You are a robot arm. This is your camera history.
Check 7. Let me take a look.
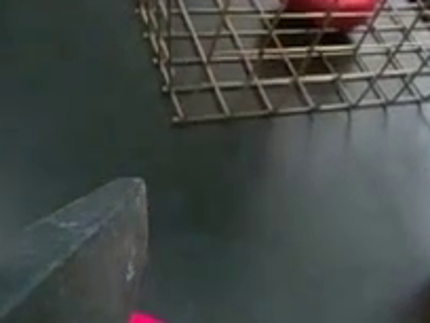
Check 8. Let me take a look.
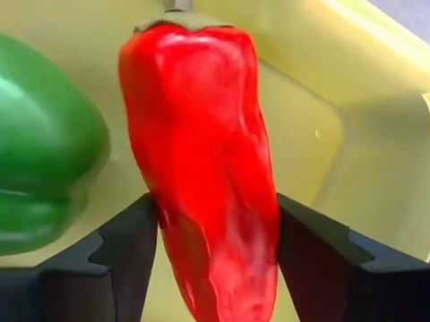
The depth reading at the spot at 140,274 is 8.0 cm.
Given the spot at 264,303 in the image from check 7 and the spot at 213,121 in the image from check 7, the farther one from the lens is the spot at 213,121 in the image from check 7.
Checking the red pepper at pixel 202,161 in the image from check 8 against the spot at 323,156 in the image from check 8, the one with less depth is the red pepper at pixel 202,161 in the image from check 8.
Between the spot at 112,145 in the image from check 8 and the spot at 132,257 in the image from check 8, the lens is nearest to the spot at 132,257 in the image from check 8.
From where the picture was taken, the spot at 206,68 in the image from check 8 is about 7.3 cm away.
